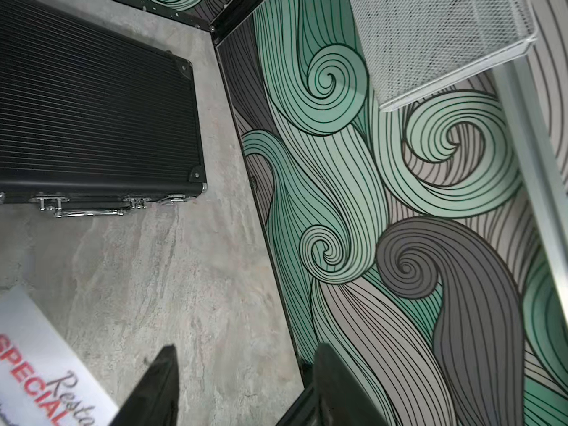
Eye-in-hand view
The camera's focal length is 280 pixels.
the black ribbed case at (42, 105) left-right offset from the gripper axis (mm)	left 210
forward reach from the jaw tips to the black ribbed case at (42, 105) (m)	0.24
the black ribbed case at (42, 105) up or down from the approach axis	up
